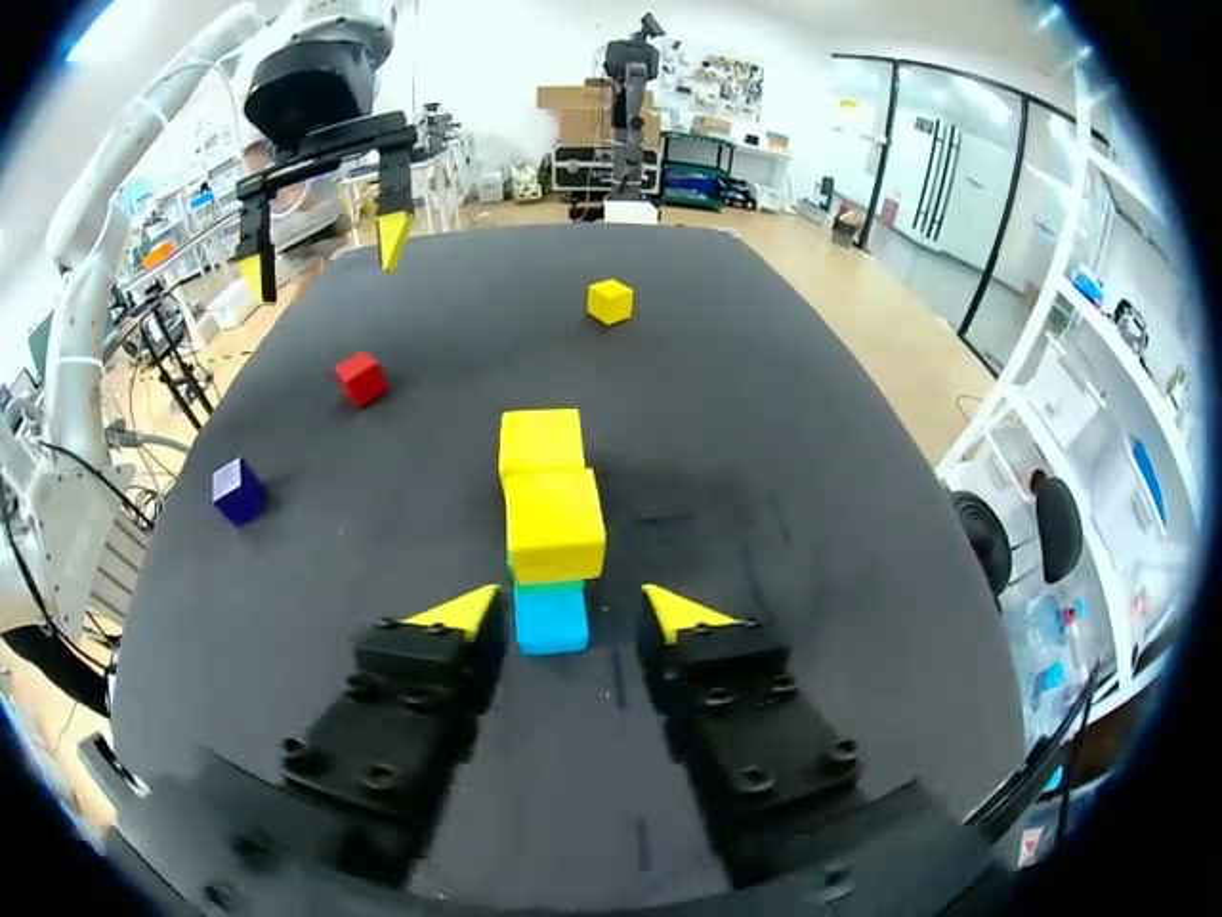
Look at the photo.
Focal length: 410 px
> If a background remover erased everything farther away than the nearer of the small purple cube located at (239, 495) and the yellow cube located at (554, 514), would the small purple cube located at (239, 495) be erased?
yes
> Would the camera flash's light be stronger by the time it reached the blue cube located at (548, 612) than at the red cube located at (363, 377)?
yes
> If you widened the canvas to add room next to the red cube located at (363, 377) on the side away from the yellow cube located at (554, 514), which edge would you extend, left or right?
left
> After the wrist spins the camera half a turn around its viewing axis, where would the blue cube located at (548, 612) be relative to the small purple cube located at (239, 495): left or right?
left
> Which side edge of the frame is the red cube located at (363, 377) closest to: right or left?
left
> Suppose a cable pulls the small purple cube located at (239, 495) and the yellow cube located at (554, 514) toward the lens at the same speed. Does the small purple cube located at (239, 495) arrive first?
no
